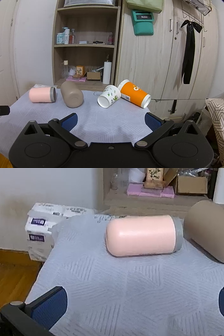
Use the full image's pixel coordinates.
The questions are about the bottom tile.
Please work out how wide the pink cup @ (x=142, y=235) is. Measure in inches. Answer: 2.4 inches or so.
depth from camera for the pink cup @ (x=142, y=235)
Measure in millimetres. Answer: That's 349 millimetres.
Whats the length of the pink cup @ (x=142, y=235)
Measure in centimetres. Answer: Around 11.7 centimetres long.
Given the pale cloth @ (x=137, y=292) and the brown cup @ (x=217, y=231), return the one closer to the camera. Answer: Pretty sure it's the pale cloth.
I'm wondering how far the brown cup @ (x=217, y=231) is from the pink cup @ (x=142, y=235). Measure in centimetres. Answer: I get 11.5 centimetres.
